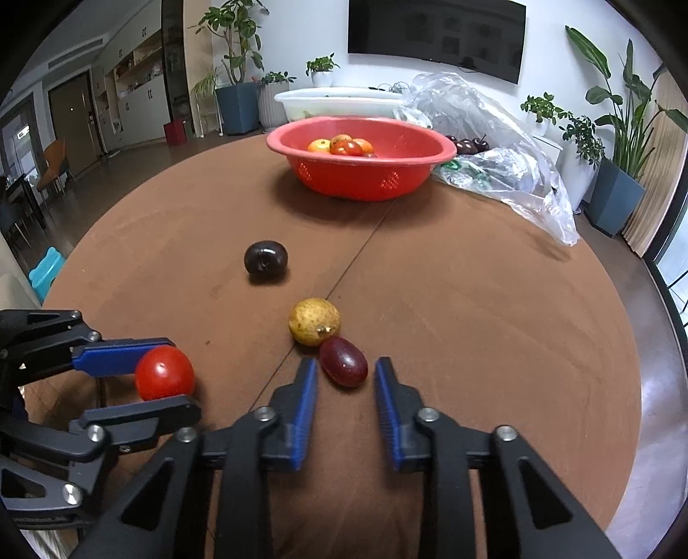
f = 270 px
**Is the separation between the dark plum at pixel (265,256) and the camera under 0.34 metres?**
yes

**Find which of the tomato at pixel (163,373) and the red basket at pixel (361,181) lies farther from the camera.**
I'd go with the red basket.

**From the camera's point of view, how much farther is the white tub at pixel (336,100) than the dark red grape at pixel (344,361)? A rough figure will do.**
Around 0.15 metres deeper.

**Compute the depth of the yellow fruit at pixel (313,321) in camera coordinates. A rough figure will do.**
The camera is 0.12 metres from the yellow fruit at pixel (313,321).

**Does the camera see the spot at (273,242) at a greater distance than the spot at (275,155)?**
no

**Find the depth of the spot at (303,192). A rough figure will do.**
0.25 metres.

